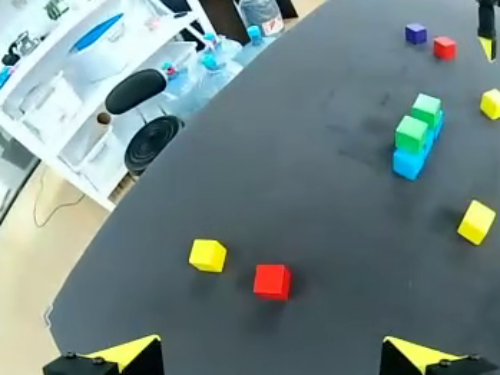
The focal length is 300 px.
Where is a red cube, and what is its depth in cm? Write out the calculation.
Location: (274, 278)
Edge pixels: (254, 282), (290, 282)
Apparent size = 290 - 254 = 36 px
Actual size ≈ 3.7 cm
Depth = focal length · actual size / apparent size = 300 · 3.7 / 36 = 30.8 cm
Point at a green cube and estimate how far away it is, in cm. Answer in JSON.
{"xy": [410, 130], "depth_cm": 29.5}
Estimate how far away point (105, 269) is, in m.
0.422
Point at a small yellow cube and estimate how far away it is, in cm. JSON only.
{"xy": [493, 106], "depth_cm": 31.3}
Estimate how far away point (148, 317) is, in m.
0.363
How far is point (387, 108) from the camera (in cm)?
39.3
